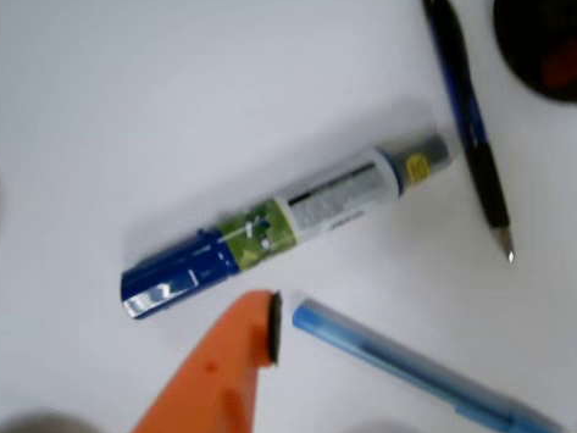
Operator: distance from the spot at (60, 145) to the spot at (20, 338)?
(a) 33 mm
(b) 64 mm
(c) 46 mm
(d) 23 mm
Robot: b
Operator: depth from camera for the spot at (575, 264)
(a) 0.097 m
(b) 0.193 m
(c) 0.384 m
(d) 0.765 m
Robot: b
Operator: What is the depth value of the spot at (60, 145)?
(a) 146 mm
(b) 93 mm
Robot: a
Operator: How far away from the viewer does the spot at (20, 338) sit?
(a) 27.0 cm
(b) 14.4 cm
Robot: b
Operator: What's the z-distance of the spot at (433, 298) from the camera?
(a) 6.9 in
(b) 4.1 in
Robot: a
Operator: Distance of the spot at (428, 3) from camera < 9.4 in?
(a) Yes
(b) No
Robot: a
